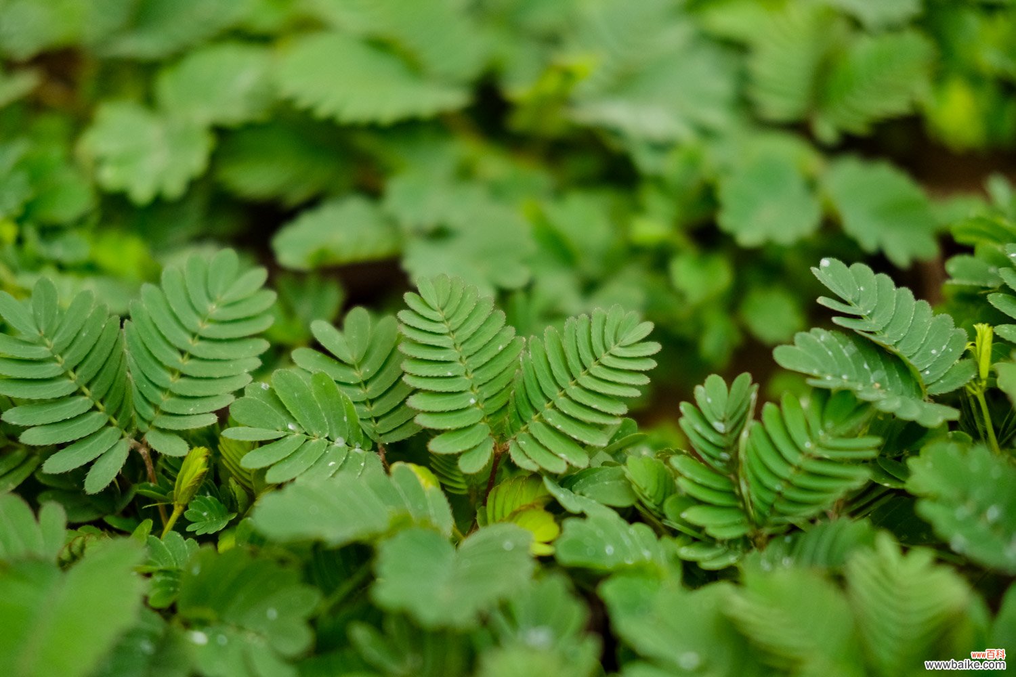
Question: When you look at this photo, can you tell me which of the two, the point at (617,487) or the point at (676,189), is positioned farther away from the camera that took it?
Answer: The point at (676,189) sits farther back.

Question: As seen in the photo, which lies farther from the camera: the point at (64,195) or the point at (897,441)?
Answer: I'd go with the point at (64,195).

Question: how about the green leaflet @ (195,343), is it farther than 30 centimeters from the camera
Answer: Nope.

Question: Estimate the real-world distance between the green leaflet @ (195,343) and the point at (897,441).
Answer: Close to 11.5 centimeters.

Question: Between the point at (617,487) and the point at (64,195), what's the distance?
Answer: About 13.5 centimeters apart.

